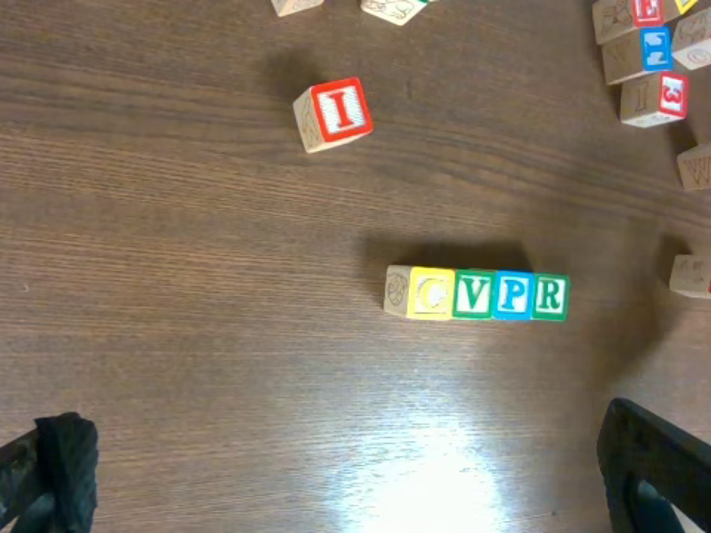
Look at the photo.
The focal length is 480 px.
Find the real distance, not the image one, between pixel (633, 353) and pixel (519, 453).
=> 13.2 cm.
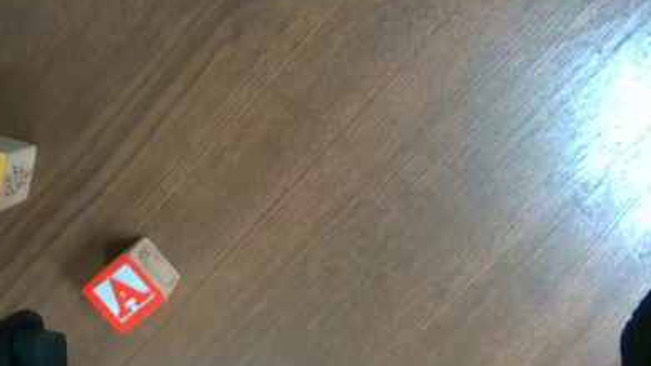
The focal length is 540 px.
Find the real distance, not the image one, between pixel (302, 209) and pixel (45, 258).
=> 14.1 cm.
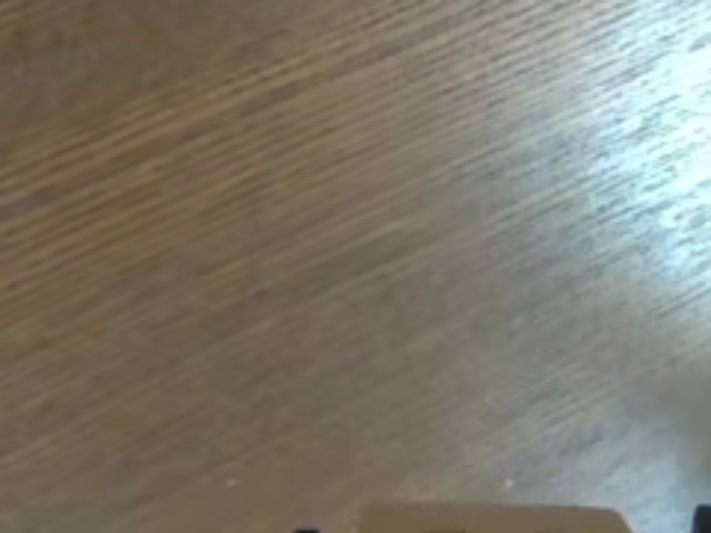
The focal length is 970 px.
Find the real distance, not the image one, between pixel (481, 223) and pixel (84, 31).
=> 8.7 cm.
